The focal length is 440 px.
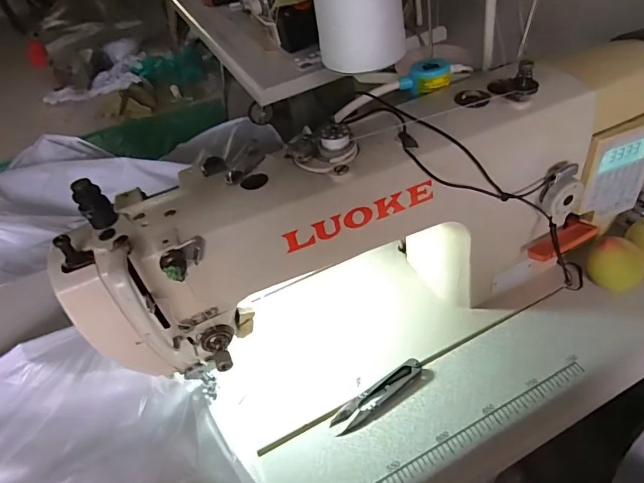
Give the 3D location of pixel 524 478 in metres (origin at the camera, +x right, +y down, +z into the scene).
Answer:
(0.473, 0.553, 0.983)

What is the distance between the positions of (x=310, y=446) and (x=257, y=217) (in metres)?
0.226

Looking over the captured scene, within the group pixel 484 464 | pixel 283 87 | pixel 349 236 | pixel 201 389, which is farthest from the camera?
pixel 283 87

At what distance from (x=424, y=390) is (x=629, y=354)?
21.0cm

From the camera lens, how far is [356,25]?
72.0cm

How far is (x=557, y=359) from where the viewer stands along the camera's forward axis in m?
0.415

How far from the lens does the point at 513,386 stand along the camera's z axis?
1.336 feet

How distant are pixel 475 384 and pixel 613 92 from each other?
1.072 ft

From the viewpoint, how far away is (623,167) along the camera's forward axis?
412 millimetres

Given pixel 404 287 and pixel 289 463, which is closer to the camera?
pixel 289 463

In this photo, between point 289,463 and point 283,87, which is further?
point 283,87

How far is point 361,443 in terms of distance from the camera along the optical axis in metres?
0.396

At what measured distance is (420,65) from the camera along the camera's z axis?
1.389 ft

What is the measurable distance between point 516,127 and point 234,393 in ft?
1.213

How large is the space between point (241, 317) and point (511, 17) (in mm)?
623

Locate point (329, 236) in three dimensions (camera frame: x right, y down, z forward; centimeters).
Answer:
(0.6, -0.4, 33.9)

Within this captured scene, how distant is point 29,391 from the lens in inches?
18.00

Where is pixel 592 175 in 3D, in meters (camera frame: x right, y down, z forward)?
(0.266, -0.065, 0.408)

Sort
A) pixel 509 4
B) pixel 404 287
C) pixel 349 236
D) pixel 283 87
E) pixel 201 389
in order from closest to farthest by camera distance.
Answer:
pixel 349 236 < pixel 201 389 < pixel 404 287 < pixel 509 4 < pixel 283 87

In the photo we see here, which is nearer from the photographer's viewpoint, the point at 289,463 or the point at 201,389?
the point at 289,463

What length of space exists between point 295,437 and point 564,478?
32.14 inches

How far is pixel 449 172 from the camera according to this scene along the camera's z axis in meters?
0.345

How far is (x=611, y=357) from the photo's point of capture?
411 mm
